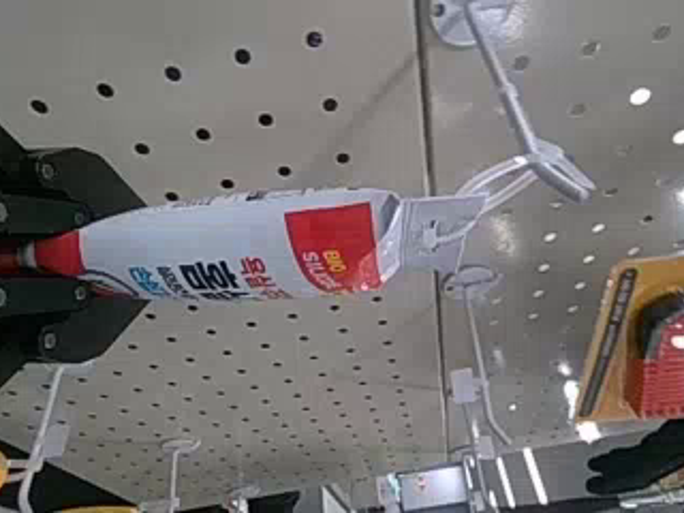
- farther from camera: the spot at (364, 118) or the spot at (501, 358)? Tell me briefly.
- The spot at (501, 358), by depth.
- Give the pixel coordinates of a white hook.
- (554, 172)
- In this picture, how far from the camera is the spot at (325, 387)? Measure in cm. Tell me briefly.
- I'd say 39.7 cm.
